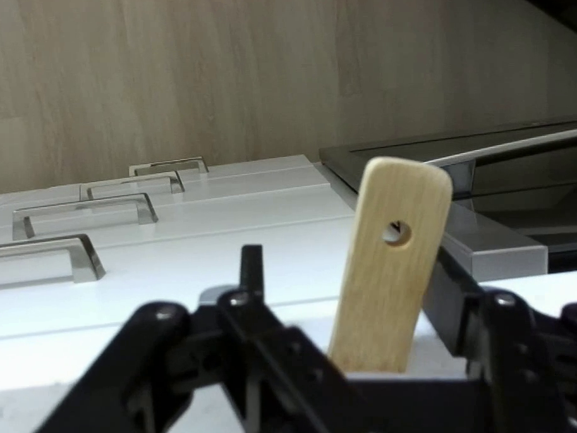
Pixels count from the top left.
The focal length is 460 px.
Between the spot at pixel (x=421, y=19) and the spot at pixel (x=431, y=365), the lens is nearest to the spot at pixel (x=431, y=365).
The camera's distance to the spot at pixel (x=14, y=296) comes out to 290 mm.
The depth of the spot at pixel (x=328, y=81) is 1069 mm.
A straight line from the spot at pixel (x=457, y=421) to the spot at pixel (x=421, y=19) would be 1102 mm long.
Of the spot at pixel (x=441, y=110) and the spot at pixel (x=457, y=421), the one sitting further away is the spot at pixel (x=441, y=110).
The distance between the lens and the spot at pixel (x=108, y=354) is 98 mm.
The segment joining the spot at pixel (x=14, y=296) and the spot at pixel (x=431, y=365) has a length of 262 mm.
